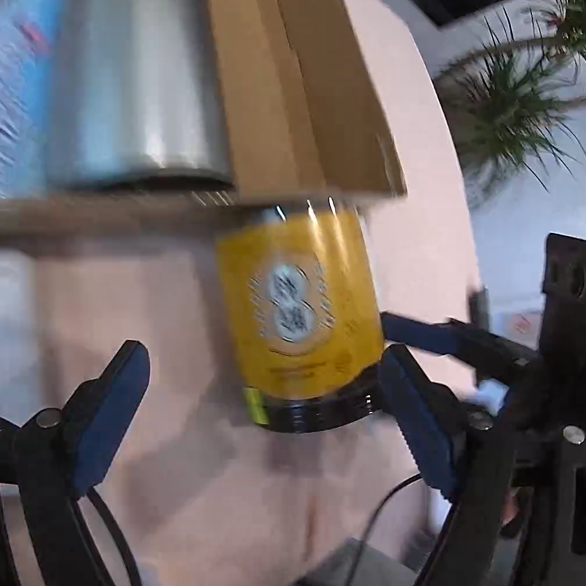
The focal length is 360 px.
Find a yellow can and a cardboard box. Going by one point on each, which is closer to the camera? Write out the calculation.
Yellow can: at (297, 284), depth ≈ 14.8 cm
Cardboard box: at (307, 127), depth ≈ 28.0 cm
Compare the depths: 14.8 < 28.0
Answer: yellow can
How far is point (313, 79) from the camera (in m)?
0.283
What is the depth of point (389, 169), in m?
0.238
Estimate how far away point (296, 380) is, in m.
0.147
